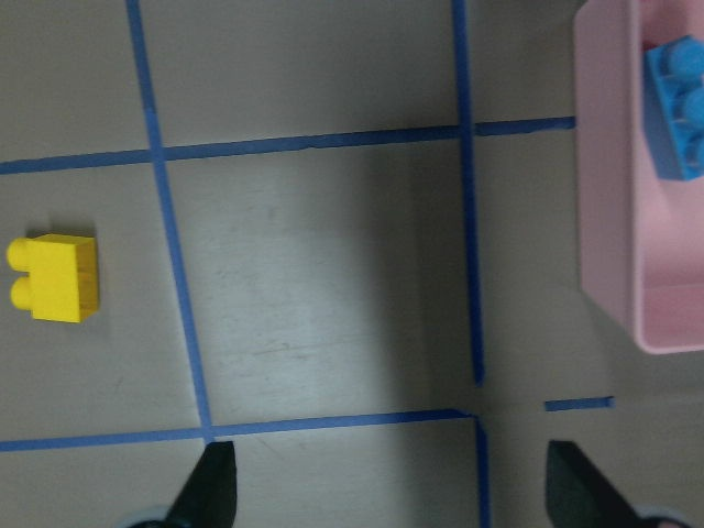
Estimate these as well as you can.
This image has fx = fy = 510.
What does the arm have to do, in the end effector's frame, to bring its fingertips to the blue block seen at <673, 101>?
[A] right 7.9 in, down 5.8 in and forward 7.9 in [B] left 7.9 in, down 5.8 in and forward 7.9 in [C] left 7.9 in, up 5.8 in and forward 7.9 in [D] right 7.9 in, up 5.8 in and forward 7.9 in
[D] right 7.9 in, up 5.8 in and forward 7.9 in
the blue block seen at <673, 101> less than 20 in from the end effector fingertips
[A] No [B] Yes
[B] Yes
